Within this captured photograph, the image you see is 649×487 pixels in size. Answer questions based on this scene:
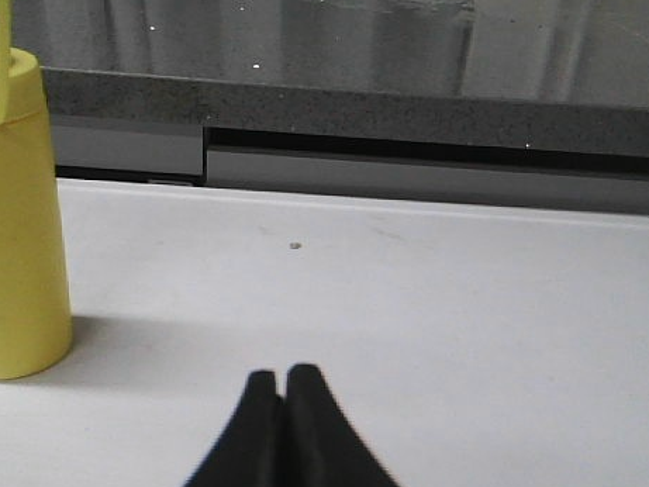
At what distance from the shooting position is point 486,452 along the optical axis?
34.9 cm

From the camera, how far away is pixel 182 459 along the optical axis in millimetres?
326

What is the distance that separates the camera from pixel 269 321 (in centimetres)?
42.7

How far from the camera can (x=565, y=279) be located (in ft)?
1.64

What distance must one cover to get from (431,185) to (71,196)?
0.990ft

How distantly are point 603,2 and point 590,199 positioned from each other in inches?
20.52

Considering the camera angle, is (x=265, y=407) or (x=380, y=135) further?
(x=380, y=135)

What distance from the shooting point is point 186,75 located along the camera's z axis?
0.55 m

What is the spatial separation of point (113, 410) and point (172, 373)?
0.04 m

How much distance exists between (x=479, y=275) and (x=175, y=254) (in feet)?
0.71

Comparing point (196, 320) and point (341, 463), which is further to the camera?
point (196, 320)

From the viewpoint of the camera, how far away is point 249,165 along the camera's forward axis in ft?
1.94

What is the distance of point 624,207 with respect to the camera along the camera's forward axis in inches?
24.04

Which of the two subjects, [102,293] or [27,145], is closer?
[27,145]

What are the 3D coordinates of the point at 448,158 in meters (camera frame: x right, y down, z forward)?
(0.105, -0.073, 0.598)

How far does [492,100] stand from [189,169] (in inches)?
10.10

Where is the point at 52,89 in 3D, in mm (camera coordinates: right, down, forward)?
(-219, -124, 547)

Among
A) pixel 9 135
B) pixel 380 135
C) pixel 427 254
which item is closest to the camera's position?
pixel 9 135

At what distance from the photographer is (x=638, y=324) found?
458 millimetres

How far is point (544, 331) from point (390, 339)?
9.9 cm

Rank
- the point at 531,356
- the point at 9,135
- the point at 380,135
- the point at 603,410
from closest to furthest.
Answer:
the point at 9,135
the point at 603,410
the point at 531,356
the point at 380,135

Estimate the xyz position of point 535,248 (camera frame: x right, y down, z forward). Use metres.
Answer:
(0.159, 0.004, 0.538)

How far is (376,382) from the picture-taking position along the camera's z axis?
38.7 centimetres
